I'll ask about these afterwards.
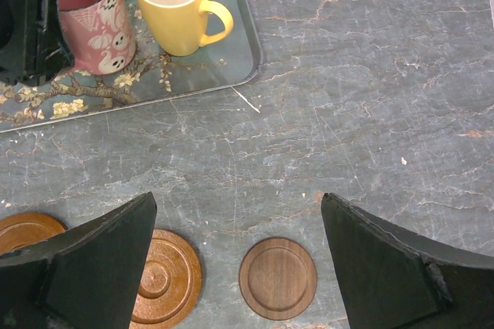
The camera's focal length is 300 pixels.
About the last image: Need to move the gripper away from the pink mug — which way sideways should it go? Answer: right
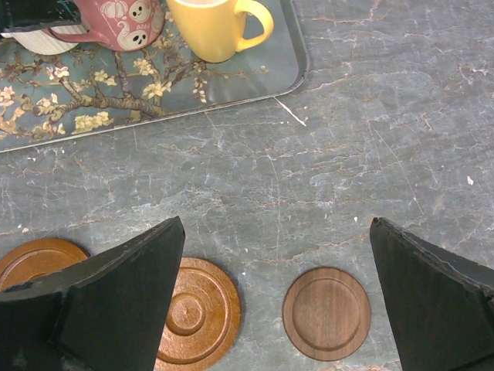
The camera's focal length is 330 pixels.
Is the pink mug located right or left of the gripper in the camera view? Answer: left
